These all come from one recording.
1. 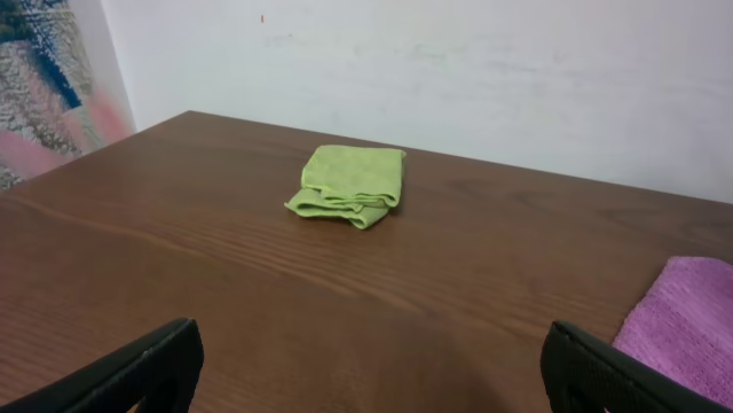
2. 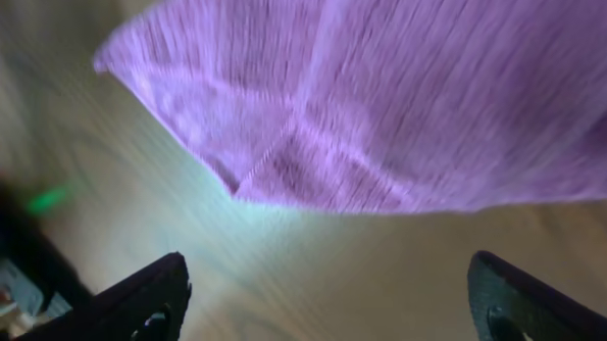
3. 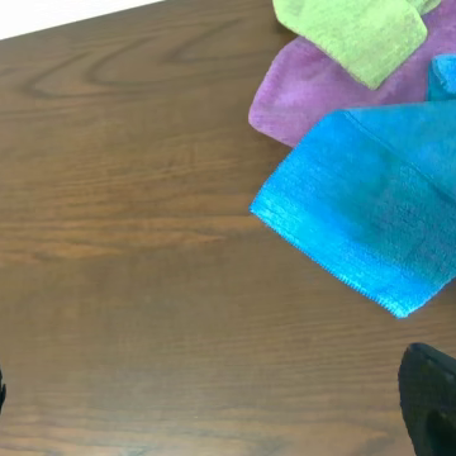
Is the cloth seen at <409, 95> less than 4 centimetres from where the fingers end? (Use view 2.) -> no
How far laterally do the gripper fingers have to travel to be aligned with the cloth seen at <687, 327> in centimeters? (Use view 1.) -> right: 28
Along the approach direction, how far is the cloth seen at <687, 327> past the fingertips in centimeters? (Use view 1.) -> 18
